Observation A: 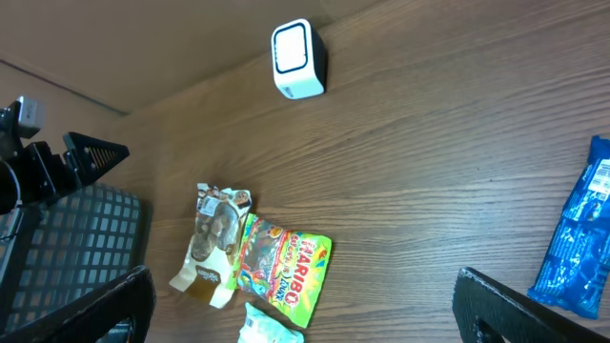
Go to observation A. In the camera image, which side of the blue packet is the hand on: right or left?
Left.
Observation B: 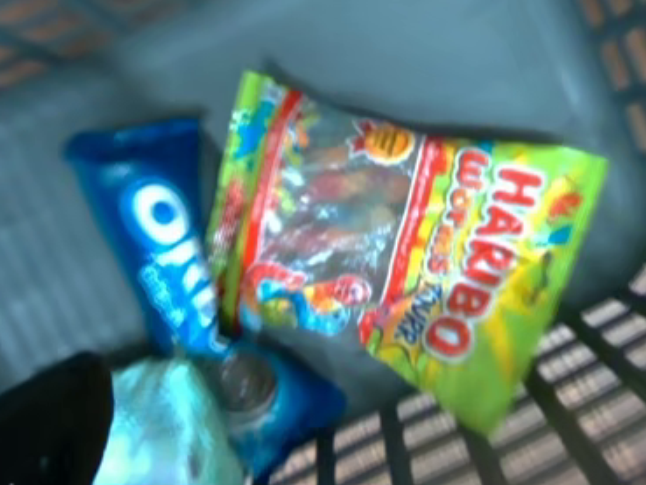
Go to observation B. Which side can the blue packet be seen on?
Left.
